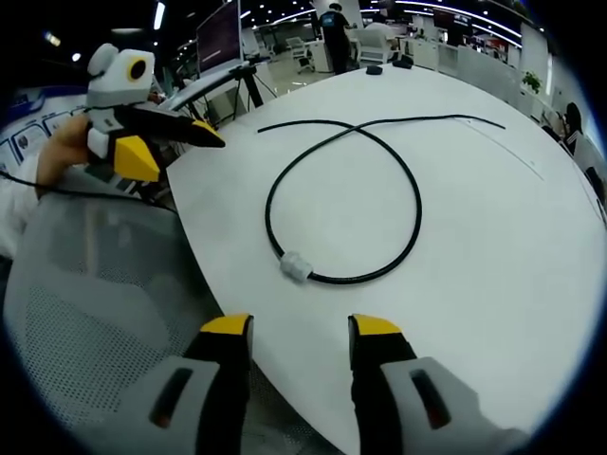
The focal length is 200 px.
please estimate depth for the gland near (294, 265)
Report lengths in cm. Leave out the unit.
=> 19
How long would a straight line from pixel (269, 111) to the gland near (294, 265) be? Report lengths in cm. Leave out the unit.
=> 46
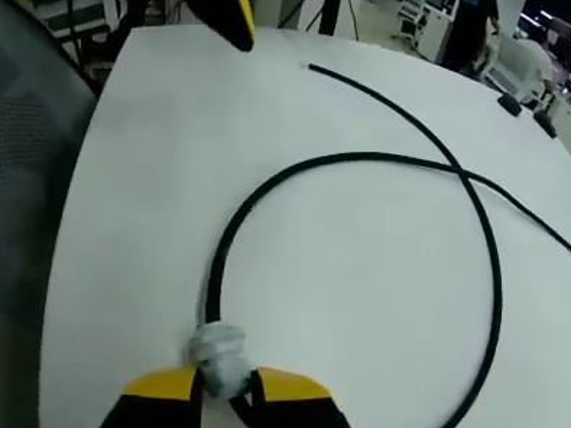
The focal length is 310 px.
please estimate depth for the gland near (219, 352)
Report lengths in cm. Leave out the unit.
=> 11
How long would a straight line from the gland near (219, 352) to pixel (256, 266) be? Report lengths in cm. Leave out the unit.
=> 6
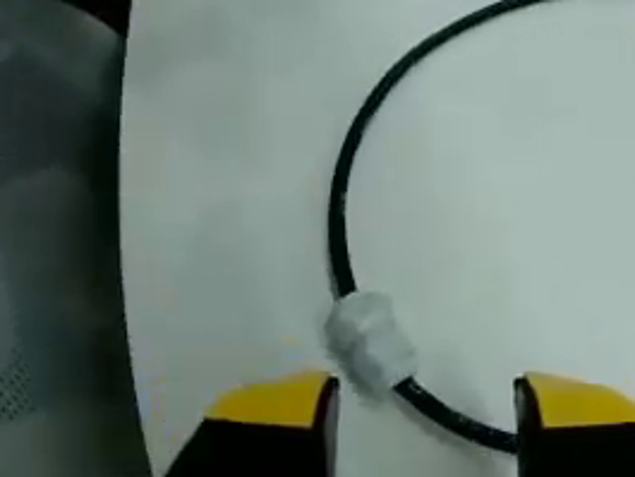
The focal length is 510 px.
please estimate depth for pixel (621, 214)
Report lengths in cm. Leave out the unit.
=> 17
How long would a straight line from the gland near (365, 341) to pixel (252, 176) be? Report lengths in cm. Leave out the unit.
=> 10
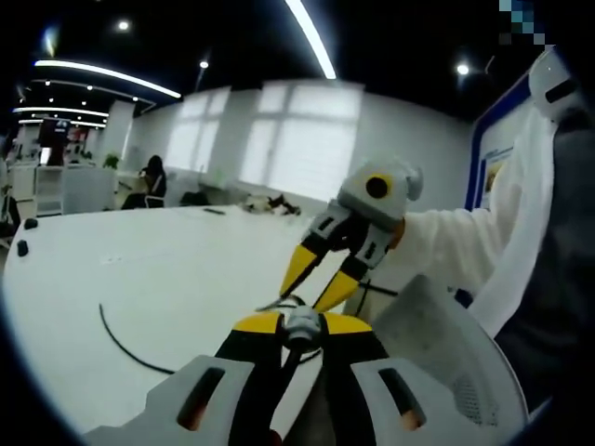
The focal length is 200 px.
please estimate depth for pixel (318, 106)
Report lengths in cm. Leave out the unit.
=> 239
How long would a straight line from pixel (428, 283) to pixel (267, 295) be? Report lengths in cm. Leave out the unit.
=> 40
